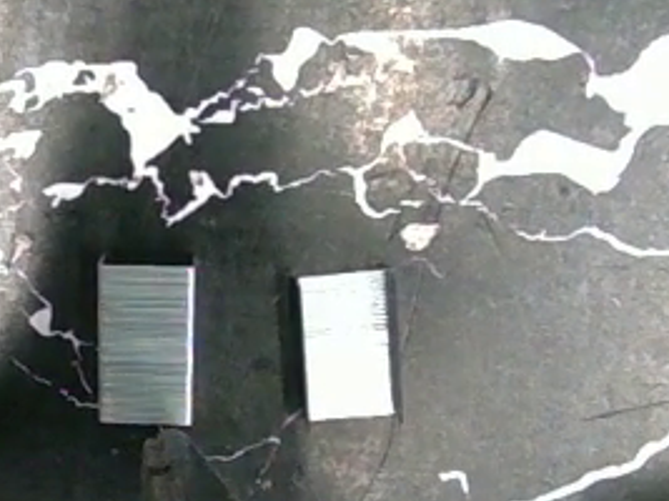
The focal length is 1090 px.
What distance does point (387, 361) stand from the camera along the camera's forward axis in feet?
0.50

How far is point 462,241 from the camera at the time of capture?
0.15 metres

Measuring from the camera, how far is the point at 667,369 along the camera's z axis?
156 mm

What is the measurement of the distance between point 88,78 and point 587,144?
64 mm

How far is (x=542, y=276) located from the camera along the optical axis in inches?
5.95

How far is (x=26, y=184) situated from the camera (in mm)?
141

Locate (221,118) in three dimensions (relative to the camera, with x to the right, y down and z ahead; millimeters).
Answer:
(-15, -17, 142)

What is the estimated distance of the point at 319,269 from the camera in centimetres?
14.8

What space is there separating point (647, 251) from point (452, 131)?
0.099ft

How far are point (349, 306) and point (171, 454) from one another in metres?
0.03

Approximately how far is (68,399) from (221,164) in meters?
0.04

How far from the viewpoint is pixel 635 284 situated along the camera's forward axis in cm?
15.3

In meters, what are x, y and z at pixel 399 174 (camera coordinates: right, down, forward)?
(0.008, -0.010, 0.146)

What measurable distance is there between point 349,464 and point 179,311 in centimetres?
3.3

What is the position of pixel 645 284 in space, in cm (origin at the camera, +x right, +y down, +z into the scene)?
(3.9, 0.5, 15.3)

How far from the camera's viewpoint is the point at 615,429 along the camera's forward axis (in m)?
0.16

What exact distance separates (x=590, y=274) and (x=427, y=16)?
0.04 metres

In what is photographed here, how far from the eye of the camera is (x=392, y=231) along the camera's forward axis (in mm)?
148
